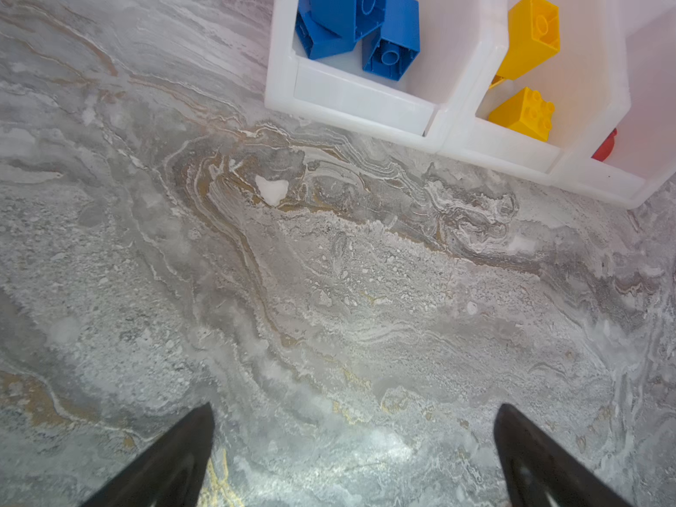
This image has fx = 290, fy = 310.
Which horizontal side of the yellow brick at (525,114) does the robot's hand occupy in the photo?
Left
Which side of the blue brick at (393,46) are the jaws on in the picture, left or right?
Left
